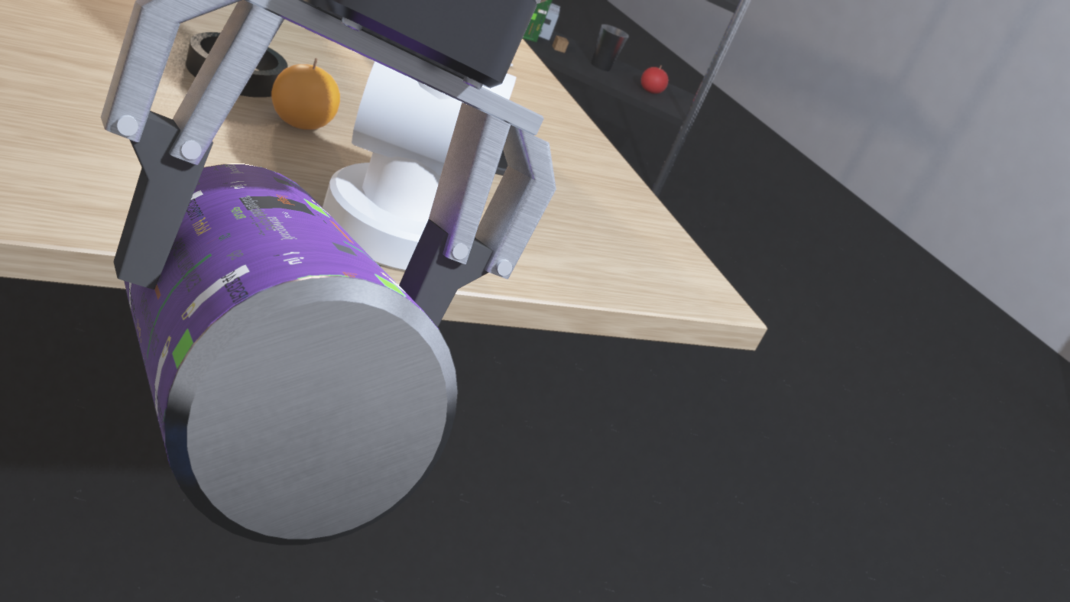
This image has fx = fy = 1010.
Distance from camera to point (109, 166) minus distance to point (320, 270): what is it?
0.559 m

How far back is point (305, 76) relative to the can at (288, 366), as seen by the camera?
0.711 m

How far is it from the can at (288, 366) over to point (144, 598)?
1.112 m

Tell me if point (286, 199) is nearer to the camera than 0.7 m. True or false?
true

Under 0.1 m from the camera, point (456, 157)? True or false?
false

If you measured straight from point (499, 176) to point (286, 199) with a ruler, what would you get?
0.762 m

I want to know how far point (144, 598) is from the camera.
1.192 m

